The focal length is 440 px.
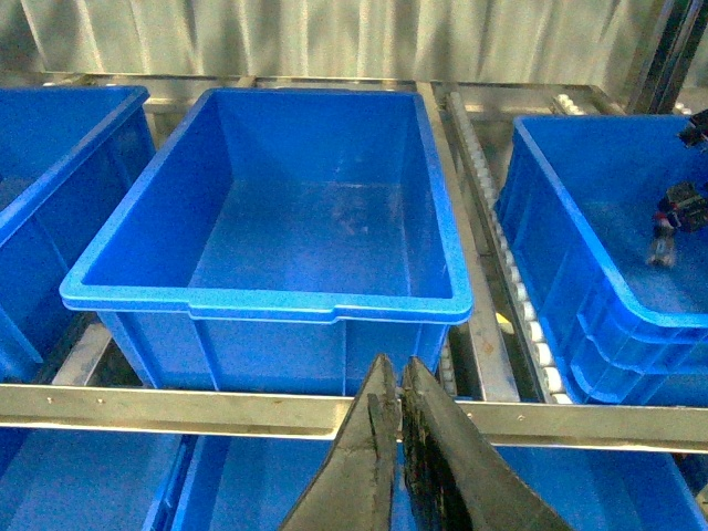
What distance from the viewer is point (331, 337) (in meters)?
0.401

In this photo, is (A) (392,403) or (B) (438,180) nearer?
(A) (392,403)

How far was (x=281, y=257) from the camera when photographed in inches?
26.28

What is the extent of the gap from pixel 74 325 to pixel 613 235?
825 mm

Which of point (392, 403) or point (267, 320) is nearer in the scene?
point (392, 403)

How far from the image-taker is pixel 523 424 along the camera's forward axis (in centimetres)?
45.3

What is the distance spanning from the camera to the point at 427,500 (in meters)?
0.076

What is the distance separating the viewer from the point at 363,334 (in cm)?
39.5

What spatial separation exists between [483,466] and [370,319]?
29.6 centimetres

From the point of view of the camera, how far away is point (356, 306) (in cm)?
35.8

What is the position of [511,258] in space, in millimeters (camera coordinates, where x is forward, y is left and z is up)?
(654, -235, 20)

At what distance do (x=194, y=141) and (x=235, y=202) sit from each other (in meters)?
0.160

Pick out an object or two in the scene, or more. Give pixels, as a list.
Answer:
- empty blue crate (276, 299)

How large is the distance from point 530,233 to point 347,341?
35.8 cm

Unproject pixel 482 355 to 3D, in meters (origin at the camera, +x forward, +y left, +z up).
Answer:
(0.505, -0.148, -0.096)

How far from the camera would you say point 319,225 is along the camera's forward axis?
0.736 m

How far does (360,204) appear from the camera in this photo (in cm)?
79.6

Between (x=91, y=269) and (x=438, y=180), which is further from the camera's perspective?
(x=438, y=180)
